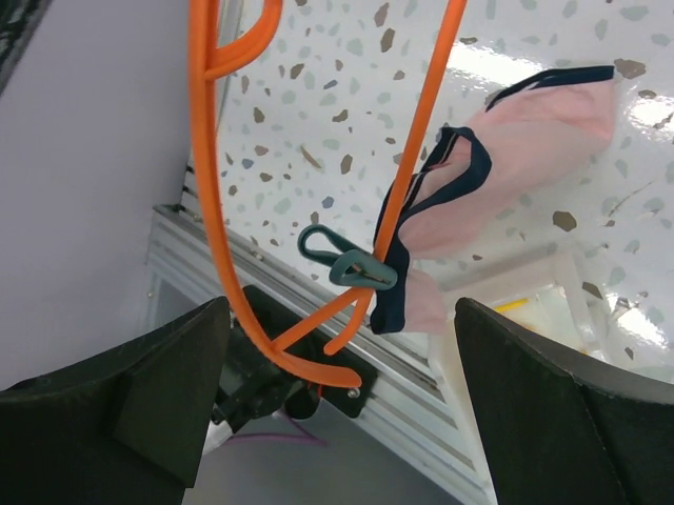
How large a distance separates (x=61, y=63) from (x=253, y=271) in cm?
29.4

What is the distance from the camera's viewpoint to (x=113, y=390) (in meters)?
0.076

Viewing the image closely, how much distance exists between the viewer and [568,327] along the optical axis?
33.4 centimetres

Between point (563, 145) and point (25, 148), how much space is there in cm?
51.1

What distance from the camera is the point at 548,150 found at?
0.297 metres

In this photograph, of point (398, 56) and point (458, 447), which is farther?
point (458, 447)

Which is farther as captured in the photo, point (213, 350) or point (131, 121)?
point (131, 121)

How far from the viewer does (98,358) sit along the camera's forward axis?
0.091 meters

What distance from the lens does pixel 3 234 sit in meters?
0.448

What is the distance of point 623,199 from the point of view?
0.305 meters

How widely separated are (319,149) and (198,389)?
35.2 centimetres

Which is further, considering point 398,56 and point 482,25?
point 398,56

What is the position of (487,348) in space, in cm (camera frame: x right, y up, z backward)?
(4.0, -2.6, -11.7)

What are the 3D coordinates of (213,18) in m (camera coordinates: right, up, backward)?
(-0.037, 0.067, -0.115)

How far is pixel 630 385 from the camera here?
71 mm

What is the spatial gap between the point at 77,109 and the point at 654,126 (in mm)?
540

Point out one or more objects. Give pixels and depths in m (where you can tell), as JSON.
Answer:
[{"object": "orange hanger", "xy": [206, 158]}, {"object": "teal clip", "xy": [348, 263], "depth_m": 0.183}]

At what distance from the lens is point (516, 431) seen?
0.319 ft
